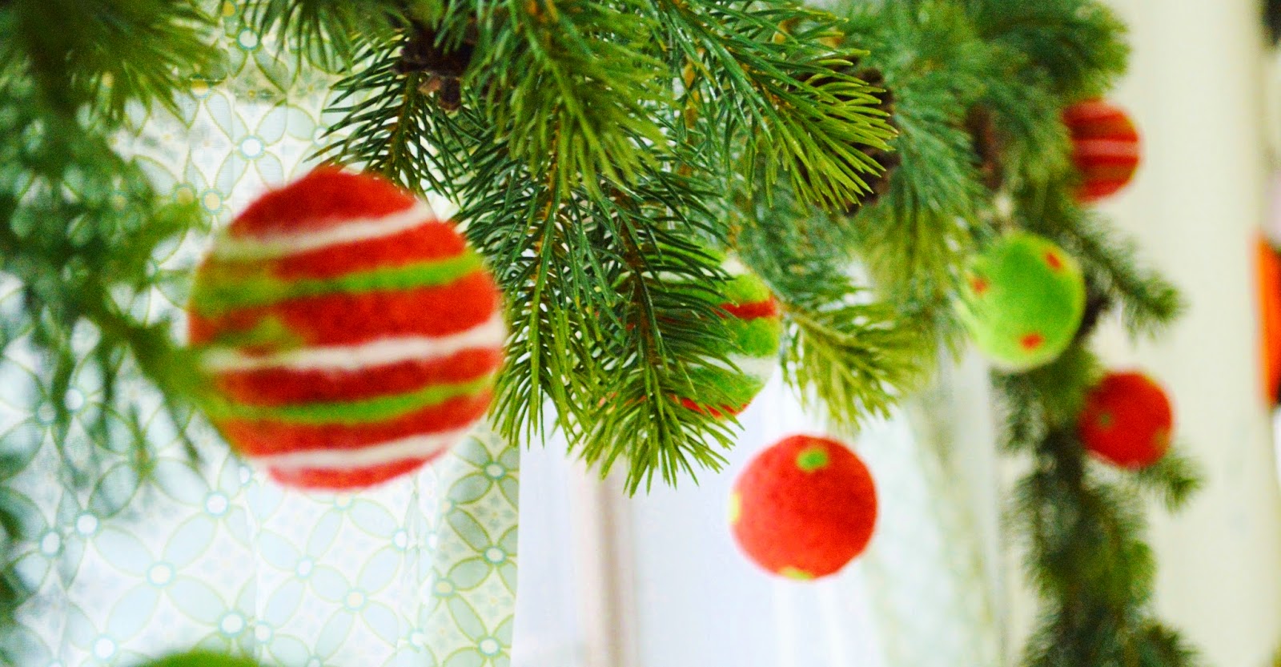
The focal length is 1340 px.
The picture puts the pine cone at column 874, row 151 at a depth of 13.8 inches.
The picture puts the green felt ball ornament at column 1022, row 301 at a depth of 18.8 inches.
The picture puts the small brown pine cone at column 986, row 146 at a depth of 20.1 inches.
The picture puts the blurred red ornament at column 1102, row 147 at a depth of 21.7 inches.
